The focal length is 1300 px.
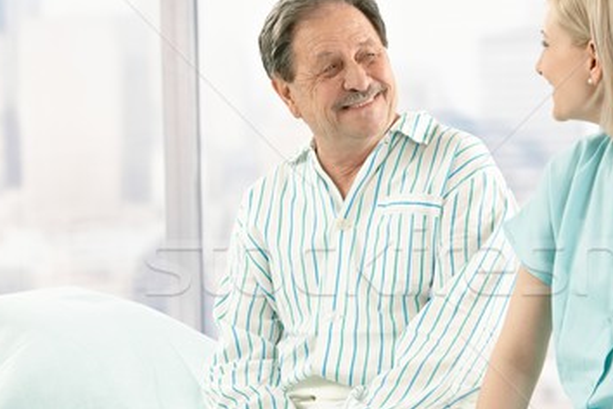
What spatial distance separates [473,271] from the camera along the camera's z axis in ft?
5.38

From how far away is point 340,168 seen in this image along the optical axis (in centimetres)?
178

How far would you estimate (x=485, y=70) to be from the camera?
2.40 metres

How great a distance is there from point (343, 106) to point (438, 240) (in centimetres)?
22

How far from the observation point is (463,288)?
1.63 meters

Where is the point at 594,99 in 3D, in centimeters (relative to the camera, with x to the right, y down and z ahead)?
(31, -11, 139)

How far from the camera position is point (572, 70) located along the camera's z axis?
1.40 m

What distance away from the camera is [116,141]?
2.58m

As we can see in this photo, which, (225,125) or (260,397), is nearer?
(260,397)

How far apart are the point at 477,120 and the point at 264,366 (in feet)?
2.80

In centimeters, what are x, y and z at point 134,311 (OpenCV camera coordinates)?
(-28, 17, 213)

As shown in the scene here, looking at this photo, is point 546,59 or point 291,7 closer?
point 546,59

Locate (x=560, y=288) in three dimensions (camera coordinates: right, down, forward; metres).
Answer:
(0.29, 0.09, 1.46)

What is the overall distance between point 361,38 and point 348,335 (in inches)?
15.6

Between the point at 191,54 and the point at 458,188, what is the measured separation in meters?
0.98

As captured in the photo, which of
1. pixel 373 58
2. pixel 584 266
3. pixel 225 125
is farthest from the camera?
pixel 225 125

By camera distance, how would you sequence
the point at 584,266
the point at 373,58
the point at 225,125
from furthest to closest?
1. the point at 225,125
2. the point at 373,58
3. the point at 584,266

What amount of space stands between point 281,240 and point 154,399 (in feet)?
1.33

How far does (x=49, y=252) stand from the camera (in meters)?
2.58

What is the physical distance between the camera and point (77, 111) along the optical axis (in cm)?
257

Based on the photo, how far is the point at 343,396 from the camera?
1.67 meters

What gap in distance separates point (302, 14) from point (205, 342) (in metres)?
0.64
